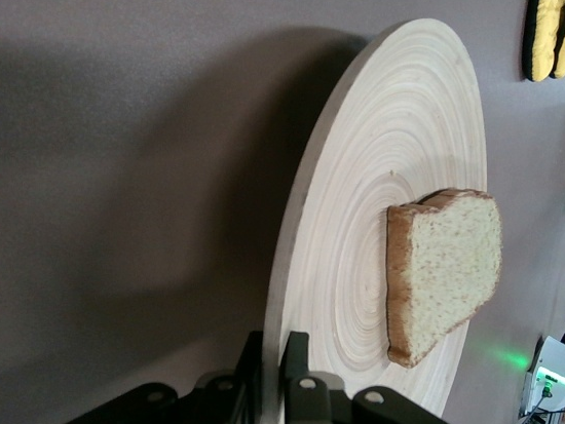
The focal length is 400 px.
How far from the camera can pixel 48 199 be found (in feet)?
0.447

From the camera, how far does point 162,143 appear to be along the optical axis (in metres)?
0.161

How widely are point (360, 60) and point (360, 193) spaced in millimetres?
77

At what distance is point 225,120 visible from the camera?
0.181 metres

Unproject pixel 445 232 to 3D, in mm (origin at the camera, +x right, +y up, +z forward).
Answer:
(115, -15, 276)

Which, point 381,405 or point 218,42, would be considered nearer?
point 381,405

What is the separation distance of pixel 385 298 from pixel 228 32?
197 mm

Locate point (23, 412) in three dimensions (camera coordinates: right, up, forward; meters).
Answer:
(-0.091, -0.071, 0.143)

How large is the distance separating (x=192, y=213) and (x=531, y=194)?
25.54 inches

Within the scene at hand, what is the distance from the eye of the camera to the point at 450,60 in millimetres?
241

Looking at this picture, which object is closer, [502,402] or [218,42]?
[218,42]

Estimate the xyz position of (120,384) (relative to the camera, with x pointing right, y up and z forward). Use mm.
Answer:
(-67, -72, 167)

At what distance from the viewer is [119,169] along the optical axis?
151 millimetres

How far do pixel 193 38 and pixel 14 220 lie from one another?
0.308 feet

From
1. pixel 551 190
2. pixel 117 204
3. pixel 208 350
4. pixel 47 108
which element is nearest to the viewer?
pixel 47 108

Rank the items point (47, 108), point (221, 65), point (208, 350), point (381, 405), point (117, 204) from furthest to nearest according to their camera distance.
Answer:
point (208, 350)
point (221, 65)
point (117, 204)
point (47, 108)
point (381, 405)

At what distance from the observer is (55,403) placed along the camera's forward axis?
0.150 metres

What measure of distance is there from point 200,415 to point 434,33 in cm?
21.6

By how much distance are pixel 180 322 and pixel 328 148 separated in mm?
103

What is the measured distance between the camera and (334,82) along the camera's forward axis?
0.755 ft

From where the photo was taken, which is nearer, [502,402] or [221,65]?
[221,65]

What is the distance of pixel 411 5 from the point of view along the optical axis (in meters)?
0.273

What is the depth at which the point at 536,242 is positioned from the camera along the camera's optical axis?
2.454 ft
